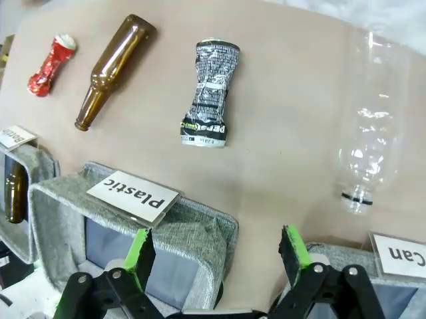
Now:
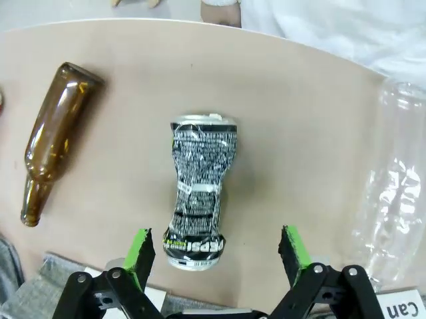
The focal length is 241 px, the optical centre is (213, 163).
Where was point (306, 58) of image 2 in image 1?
[297, 13]
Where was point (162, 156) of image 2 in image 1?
[190, 77]
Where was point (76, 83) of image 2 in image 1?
[136, 26]
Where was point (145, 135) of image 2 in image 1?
[180, 63]
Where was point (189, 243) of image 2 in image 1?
[199, 125]
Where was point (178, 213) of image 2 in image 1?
[194, 104]
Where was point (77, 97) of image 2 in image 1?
[136, 35]
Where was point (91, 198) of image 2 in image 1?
[134, 110]
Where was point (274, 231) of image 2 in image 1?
[272, 139]
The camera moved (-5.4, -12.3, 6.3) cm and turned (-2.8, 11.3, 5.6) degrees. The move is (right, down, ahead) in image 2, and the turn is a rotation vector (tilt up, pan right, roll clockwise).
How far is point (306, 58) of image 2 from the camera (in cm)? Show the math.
Match in image 1: (297, 13)
Lens distortion: too large to triangulate
Estimated depth ≈ 21.5 cm
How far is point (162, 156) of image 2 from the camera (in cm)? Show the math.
Match in image 1: (190, 77)
Lens distortion: too large to triangulate
Estimated depth ≈ 23.9 cm
